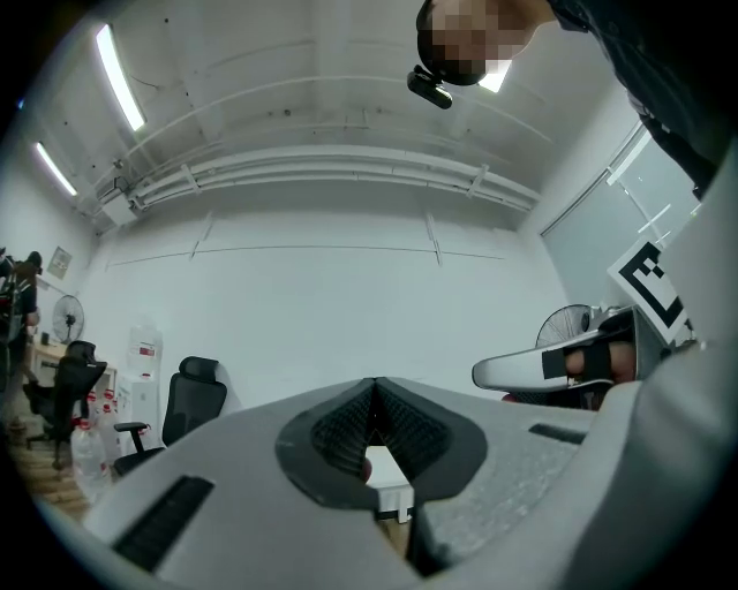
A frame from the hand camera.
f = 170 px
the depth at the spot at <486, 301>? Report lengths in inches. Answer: 56.5 inches
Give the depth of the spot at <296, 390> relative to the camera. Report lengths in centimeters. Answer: 103.8 centimeters
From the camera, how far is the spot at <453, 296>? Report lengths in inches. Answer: 55.9 inches
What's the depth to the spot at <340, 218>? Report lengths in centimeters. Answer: 167.1 centimeters
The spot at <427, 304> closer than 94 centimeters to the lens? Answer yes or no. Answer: no
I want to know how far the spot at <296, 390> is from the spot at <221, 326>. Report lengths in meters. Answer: 0.802 meters
